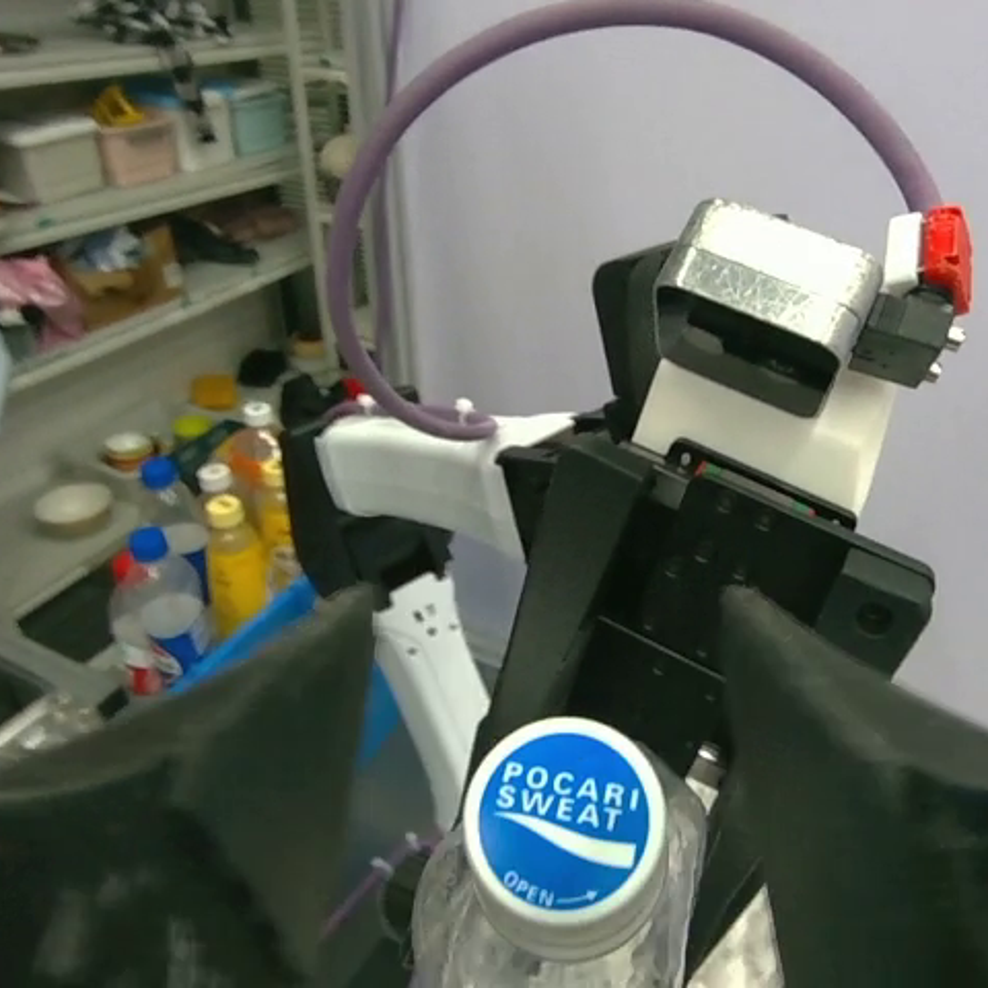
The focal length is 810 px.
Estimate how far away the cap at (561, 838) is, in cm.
11.4
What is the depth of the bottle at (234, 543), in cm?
82.9
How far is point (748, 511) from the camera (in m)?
0.19
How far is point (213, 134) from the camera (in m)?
2.15
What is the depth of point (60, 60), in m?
1.72
